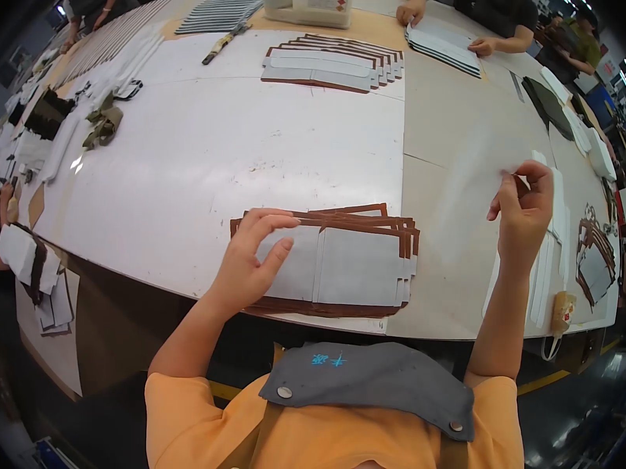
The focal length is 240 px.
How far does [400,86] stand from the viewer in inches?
17.19

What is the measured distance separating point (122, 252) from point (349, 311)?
0.41 meters

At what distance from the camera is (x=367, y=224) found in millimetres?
351

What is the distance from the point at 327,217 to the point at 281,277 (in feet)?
0.35

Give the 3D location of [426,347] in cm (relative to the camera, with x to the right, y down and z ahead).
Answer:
(24.2, 23.8, 43.0)

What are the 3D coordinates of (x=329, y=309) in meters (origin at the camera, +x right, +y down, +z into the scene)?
(0.023, 0.104, 0.324)

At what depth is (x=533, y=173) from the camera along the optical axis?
5.74 inches

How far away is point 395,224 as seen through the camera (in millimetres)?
361

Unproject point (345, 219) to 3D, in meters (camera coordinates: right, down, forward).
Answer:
(0.047, -0.021, 0.350)

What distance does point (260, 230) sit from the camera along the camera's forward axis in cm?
24.0

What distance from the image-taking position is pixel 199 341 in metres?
0.24

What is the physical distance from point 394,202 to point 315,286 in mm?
188

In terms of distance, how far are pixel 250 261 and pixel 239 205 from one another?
0.16 meters

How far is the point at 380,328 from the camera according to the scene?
0.33 meters

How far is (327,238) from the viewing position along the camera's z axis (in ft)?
1.10

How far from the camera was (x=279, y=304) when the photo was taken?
1.078ft

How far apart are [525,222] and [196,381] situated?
375mm

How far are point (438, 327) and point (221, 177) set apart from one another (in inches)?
17.52
